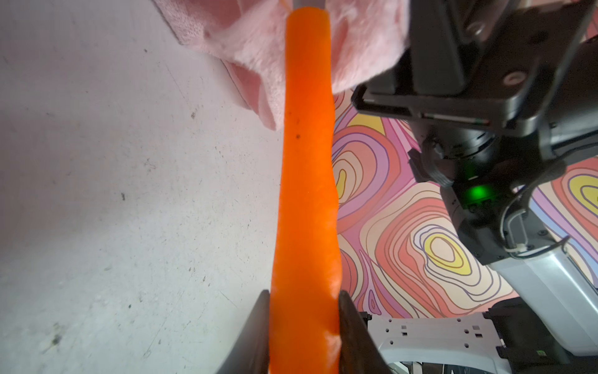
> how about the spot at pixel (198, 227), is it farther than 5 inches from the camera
yes
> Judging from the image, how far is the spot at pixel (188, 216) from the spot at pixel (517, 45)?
About 8.4 inches, straight-line.
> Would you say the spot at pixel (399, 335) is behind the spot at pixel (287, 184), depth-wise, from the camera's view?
yes
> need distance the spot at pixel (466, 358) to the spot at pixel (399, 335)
3.3 inches or so.
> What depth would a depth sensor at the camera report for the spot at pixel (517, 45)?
I'd say 3.6 inches.
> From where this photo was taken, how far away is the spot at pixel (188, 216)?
Depth: 6.4 inches.
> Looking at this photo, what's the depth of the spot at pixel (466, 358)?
I'd say 11.1 inches.
